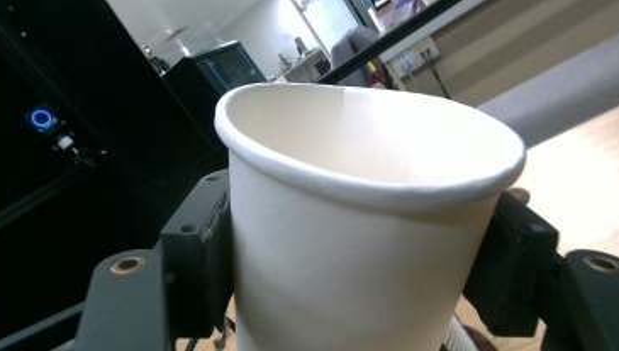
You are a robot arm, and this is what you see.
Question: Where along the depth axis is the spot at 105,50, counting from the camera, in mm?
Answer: Looks like 1241 mm.

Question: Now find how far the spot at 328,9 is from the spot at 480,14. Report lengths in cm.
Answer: About 325.7 cm, straight-line.

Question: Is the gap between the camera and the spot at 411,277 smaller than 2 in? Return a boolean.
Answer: False

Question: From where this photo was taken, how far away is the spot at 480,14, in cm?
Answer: Maybe 133.7 cm.

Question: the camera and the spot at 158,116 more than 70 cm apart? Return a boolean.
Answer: True

